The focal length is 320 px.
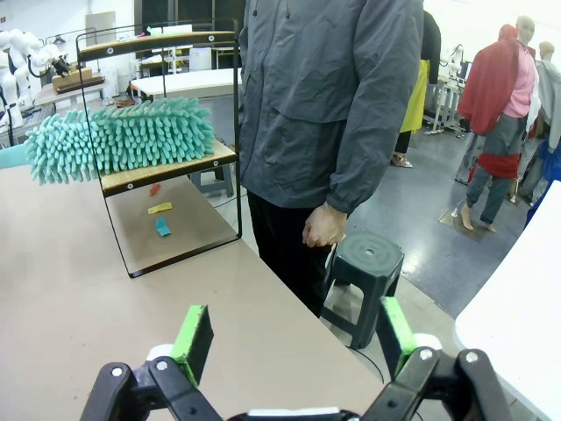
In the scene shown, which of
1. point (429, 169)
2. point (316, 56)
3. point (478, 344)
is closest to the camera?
point (478, 344)

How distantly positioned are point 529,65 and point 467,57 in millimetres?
3132

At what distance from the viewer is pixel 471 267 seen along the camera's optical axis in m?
1.82

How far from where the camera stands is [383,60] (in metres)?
0.45

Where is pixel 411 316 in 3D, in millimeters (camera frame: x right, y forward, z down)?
(679, 1495, 512)

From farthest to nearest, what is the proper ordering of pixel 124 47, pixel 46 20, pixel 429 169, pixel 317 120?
pixel 46 20 → pixel 429 169 → pixel 317 120 → pixel 124 47

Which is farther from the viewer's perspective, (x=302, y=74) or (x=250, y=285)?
(x=302, y=74)

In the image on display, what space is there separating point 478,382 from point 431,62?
3.23 m

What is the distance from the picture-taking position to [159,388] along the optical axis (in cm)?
8.4

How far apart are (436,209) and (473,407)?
103.88 inches

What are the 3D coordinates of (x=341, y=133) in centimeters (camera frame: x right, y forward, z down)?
(12.1, 61.1, -16.9)

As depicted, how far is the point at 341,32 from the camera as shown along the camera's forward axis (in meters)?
0.48

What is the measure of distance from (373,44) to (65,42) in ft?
19.52

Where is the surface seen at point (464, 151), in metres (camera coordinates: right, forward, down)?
(2.476, 3.715, -0.899)

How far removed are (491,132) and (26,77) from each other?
3679 millimetres

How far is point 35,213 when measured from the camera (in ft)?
1.91

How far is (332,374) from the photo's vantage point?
0.35 m

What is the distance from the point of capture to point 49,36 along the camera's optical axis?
377.1 centimetres

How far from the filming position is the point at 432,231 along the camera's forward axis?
213.4cm

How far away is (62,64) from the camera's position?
68.60 inches

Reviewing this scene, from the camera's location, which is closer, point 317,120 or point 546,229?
point 317,120

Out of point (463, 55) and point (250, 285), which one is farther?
point (463, 55)

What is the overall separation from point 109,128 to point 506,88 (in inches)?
86.14
